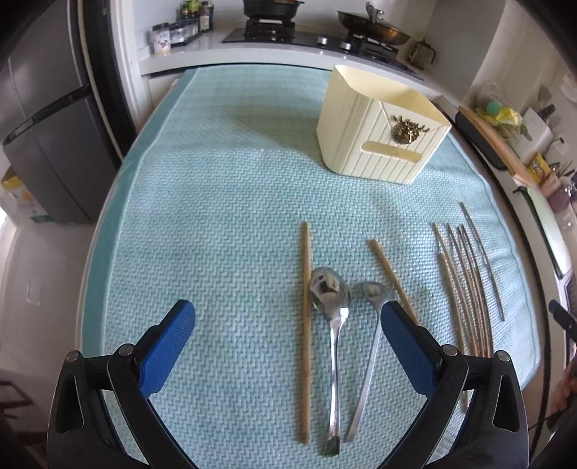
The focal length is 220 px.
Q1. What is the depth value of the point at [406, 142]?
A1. approximately 24 cm

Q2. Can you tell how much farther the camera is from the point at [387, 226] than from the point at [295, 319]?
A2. approximately 7 cm

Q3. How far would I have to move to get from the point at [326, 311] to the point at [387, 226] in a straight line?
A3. approximately 14 cm

